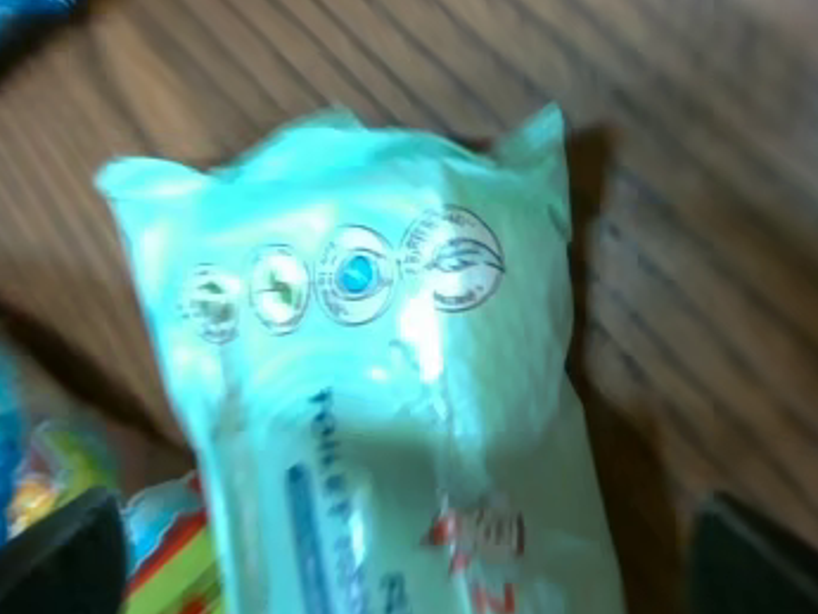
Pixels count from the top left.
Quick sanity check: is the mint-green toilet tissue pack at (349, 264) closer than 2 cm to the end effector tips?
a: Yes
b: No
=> b
